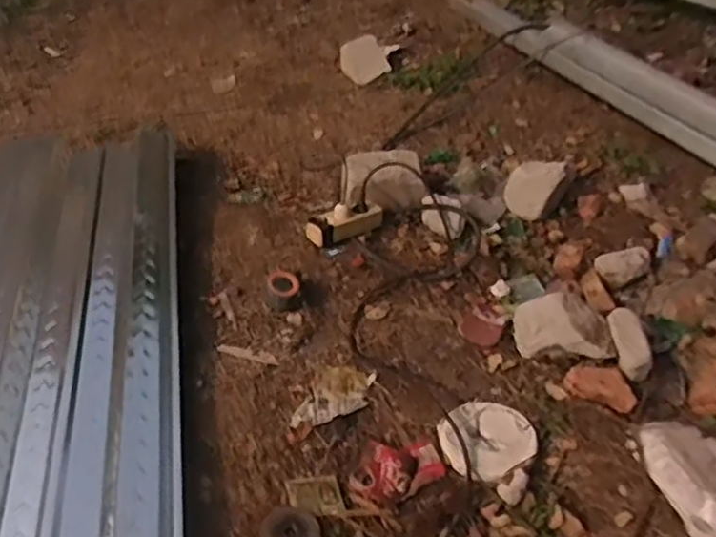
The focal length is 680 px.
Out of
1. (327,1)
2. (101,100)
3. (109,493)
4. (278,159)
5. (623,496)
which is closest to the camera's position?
(109,493)

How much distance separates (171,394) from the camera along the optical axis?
0.994m

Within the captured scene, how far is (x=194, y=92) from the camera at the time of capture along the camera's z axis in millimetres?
1886

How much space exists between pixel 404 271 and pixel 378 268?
4.9cm

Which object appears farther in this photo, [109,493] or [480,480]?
[480,480]

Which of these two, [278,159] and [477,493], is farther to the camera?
[278,159]

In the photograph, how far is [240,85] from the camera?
6.214ft

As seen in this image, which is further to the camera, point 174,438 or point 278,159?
point 278,159

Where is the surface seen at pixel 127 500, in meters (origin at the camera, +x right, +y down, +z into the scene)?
(-0.300, 0.302, 0.854)

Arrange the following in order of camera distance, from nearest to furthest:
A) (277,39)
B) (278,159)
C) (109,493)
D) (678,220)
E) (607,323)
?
1. (109,493)
2. (607,323)
3. (678,220)
4. (278,159)
5. (277,39)

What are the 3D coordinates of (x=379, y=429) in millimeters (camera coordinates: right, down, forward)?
(30, 245, 1049)

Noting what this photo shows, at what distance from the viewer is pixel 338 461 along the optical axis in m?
0.989

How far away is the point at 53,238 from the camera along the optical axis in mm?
1319

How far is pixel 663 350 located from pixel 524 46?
0.837 metres

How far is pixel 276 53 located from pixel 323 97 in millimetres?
337

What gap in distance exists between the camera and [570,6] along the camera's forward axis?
218.2 centimetres

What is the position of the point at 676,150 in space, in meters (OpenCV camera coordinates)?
(0.619, -0.233, 1.456)

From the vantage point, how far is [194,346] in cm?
112.8

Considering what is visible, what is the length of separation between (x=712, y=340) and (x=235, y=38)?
161.9 cm

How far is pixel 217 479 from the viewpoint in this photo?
0.934 meters

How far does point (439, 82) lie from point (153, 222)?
895 millimetres

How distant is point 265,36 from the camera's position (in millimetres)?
2195

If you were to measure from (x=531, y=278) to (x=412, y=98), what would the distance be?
65.7cm
